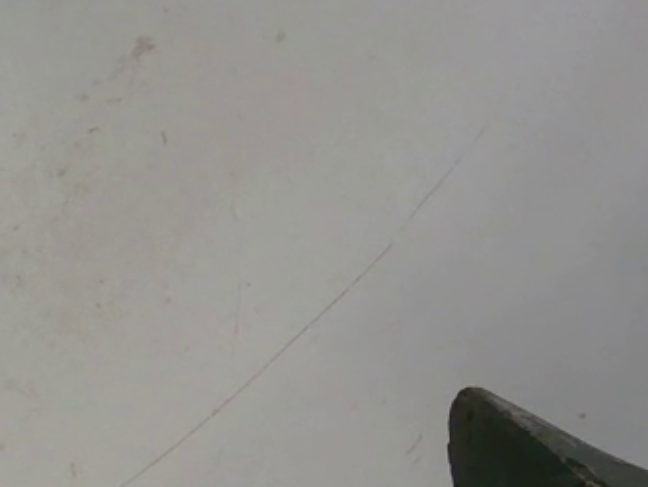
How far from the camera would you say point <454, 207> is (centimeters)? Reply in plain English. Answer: From the lens, point <454, 207> is about 38.5 centimeters away.
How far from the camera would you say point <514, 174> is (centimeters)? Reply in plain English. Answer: From the lens, point <514, 174> is about 39.0 centimeters away.
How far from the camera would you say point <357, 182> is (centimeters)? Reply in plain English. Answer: From the lens, point <357, 182> is about 39.3 centimeters away.
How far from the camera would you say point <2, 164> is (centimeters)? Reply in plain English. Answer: From the lens, point <2, 164> is about 40.9 centimeters away.
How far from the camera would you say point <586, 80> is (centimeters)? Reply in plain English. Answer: From the lens, point <586, 80> is about 40.7 centimeters away.
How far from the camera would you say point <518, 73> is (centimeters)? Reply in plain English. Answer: From the lens, point <518, 73> is about 41.1 centimeters away.
